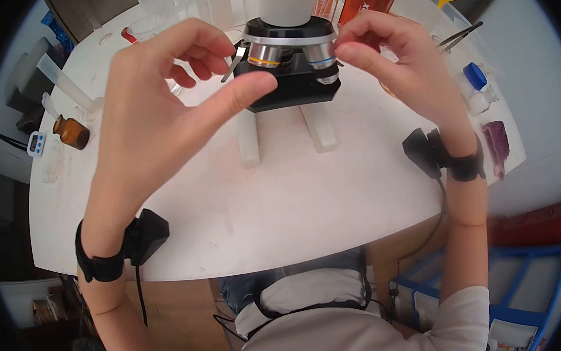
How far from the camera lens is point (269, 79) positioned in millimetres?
96

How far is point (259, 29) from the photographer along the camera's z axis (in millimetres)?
99

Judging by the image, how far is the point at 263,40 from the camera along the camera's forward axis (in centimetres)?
10.2

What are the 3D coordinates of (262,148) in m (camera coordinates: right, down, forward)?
(-0.022, -0.032, 0.235)

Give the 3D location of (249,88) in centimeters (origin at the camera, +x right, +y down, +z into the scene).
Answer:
(-1.6, -4.4, 9.4)

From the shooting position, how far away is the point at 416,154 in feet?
0.619

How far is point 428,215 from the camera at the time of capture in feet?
0.748

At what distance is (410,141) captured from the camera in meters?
0.190

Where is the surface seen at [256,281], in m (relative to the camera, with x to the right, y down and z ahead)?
(-0.046, 0.196, 0.335)

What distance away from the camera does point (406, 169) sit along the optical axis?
0.234 meters

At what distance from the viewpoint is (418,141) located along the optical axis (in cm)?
18.6

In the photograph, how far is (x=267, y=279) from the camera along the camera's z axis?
12.69 inches
